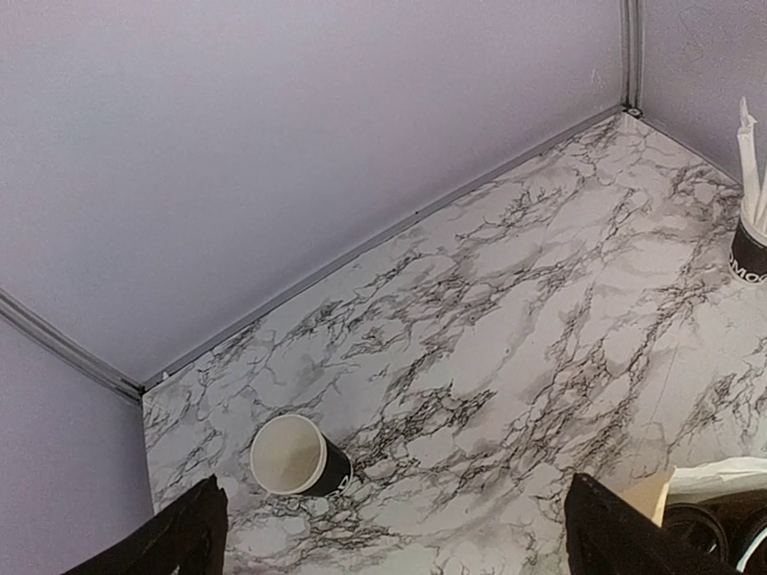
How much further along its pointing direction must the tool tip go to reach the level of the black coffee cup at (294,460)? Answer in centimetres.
About 21.9 centimetres along the axis.

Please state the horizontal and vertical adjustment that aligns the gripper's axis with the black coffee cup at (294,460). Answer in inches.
Go 4.0 inches to the left and 9.0 inches down.

